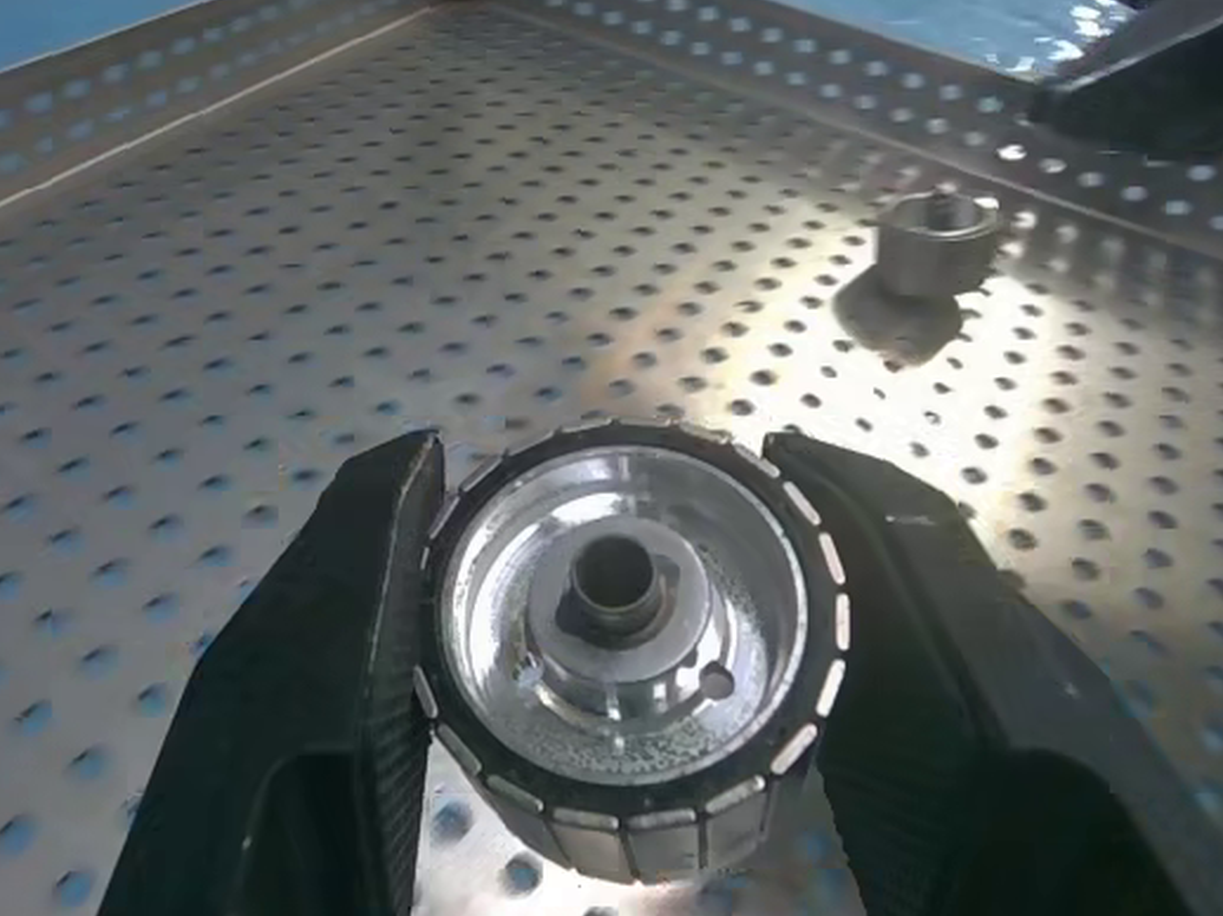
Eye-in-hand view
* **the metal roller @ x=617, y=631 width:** 0.034 m.
